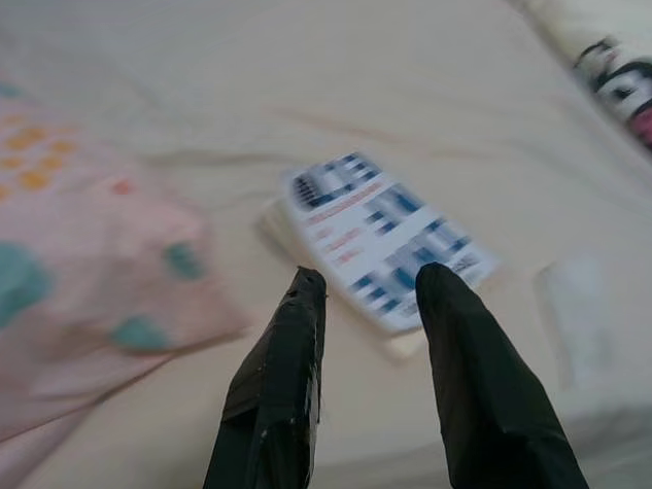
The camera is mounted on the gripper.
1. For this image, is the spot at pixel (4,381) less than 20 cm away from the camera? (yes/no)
no
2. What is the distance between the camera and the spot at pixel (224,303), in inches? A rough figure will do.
The depth is 13 in.
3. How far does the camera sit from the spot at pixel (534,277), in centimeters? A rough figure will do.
Its depth is about 40 cm.
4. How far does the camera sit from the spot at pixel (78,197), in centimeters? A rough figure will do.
28 cm, roughly.
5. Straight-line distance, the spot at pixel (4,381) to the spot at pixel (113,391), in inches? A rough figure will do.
Approximately 3 in.
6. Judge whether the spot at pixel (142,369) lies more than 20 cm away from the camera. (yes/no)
yes
